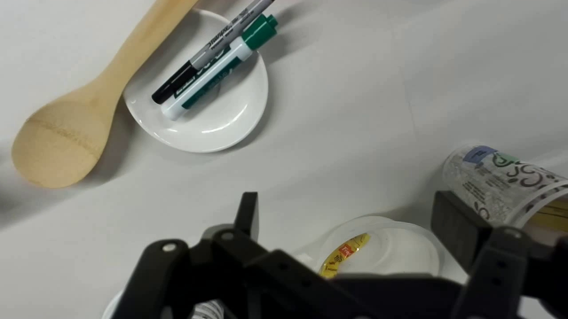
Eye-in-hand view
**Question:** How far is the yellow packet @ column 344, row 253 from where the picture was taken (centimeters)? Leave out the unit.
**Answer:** 37.4

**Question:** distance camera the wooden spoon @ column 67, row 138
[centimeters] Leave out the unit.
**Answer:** 26.8

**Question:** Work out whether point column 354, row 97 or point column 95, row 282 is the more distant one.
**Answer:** point column 95, row 282

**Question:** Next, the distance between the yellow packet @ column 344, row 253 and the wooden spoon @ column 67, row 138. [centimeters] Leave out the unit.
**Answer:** 29.7

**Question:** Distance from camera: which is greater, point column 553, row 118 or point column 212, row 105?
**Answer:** point column 553, row 118

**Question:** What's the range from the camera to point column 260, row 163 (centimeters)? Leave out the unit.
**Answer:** 33.5

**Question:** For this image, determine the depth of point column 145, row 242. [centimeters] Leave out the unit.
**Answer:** 35.9

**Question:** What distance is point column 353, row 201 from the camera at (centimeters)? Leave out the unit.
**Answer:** 36.9

